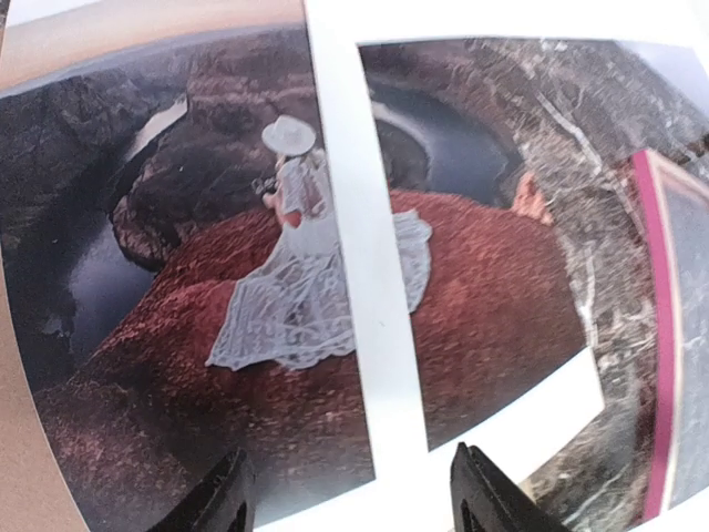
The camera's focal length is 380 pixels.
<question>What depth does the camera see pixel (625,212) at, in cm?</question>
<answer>Approximately 25.6 centimetres</answer>
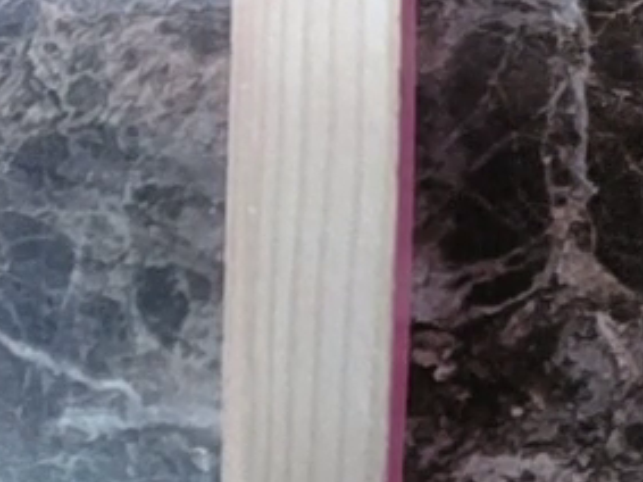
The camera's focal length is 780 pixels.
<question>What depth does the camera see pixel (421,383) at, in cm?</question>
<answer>Approximately 9.1 centimetres</answer>
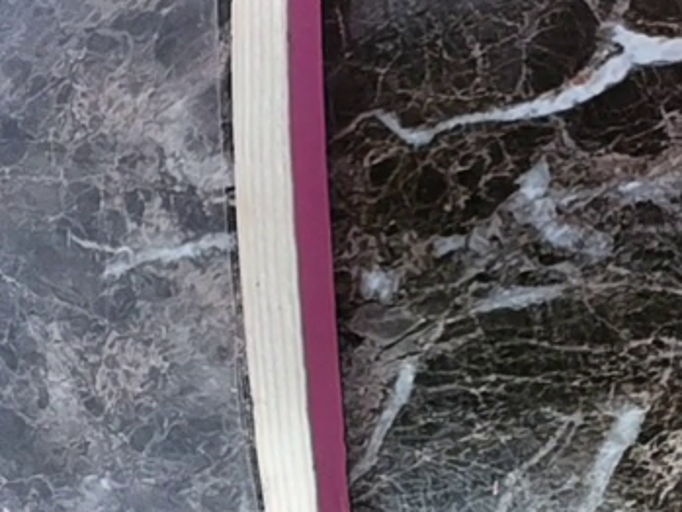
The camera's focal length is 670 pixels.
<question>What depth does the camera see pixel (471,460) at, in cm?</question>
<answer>Approximately 15.1 centimetres</answer>
